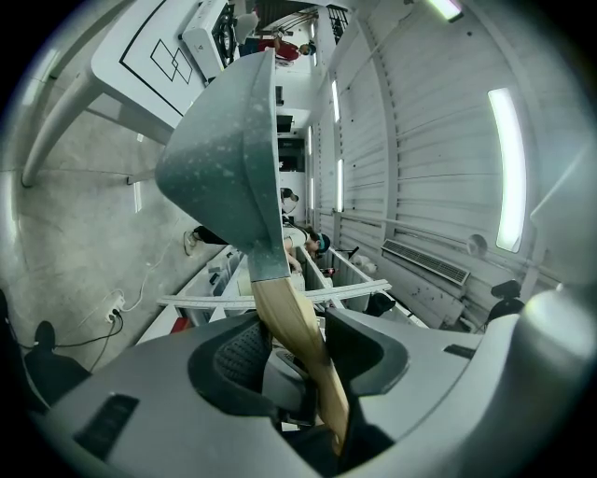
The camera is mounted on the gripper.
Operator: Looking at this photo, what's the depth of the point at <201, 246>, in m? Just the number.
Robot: 1.651
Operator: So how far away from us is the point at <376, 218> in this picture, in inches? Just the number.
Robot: 90.6
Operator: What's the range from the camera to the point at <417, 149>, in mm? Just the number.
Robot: 1364
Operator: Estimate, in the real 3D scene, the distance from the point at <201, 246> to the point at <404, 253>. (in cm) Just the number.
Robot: 264.9
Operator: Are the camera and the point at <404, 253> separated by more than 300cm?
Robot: Nope
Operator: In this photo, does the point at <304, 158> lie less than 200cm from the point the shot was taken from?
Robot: Nope
